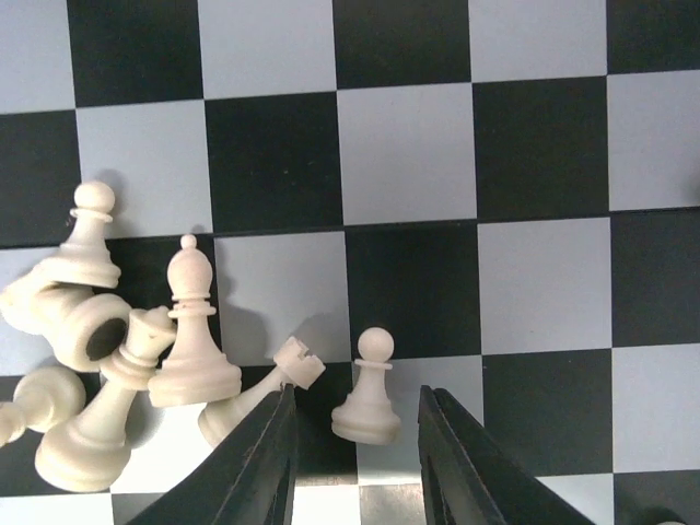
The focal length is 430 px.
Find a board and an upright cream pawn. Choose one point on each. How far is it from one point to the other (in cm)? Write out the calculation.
Board: at (405, 153), depth ~ 10.1 cm
Upright cream pawn: at (366, 388), depth ~ 9.7 cm
Gap in the image plane ~ 5.5 cm
Depth gap = 10.1 - 9.7 = 0.4 cm
Straight-line distance = sqrt(gap in the image plane**2 + depth gap**2) = sqrt(5.5**2 + 0.4**2) = 5.5 cm
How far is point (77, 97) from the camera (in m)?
0.102
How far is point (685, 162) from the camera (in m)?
0.100
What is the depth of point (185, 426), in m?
0.106
